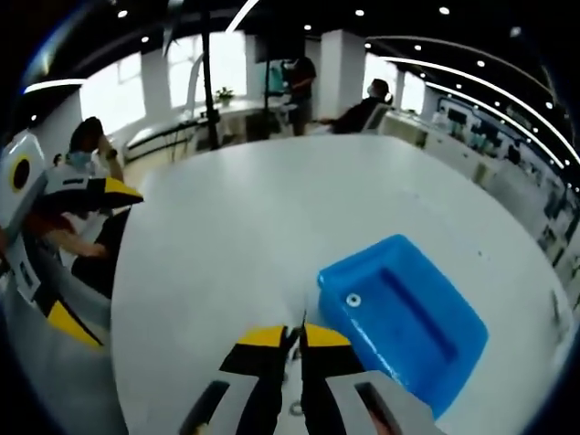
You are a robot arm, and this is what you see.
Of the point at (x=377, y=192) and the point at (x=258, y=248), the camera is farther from the point at (x=377, y=192).
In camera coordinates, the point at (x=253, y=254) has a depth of 9.6 in.
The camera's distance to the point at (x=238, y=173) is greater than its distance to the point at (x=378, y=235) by 6.3 in.
